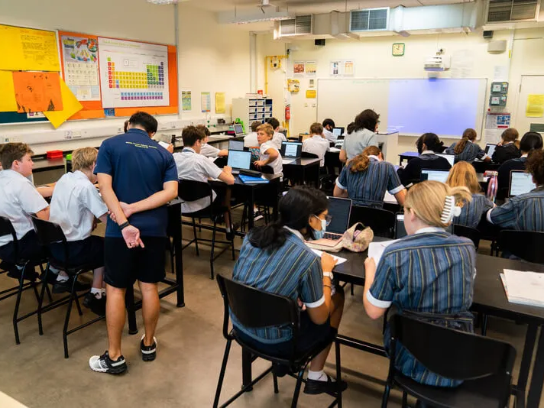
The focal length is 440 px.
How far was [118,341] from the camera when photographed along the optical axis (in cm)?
248

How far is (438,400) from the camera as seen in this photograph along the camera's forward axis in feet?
5.10

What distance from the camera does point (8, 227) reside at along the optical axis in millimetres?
2738

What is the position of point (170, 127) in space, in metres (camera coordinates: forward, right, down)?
(7.38, -1.72, -1.30)

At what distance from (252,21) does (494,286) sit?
6620 mm

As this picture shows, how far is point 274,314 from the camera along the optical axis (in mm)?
1700

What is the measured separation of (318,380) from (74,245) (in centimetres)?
174

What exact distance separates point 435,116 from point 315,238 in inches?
295

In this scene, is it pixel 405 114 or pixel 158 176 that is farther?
pixel 405 114

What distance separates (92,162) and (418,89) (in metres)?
7.34

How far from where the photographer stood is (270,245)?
1730 millimetres

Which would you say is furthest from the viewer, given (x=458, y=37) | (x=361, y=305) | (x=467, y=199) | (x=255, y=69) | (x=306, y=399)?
(x=255, y=69)

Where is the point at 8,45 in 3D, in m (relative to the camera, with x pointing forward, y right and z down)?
(4.93, -3.00, -1.80)

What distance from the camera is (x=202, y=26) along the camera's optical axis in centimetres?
796

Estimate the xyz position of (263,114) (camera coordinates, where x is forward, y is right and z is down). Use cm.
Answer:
(946, -17, -195)

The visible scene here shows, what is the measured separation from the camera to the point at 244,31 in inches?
363

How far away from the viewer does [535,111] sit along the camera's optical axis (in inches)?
307

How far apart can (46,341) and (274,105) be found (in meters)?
7.95

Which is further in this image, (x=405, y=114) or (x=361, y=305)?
(x=405, y=114)

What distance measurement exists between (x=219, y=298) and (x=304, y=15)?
5.93 meters

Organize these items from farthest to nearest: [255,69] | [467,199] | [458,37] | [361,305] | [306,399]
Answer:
[255,69] → [458,37] → [361,305] → [306,399] → [467,199]

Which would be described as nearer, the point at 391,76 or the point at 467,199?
the point at 467,199

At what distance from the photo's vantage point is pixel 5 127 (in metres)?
5.05
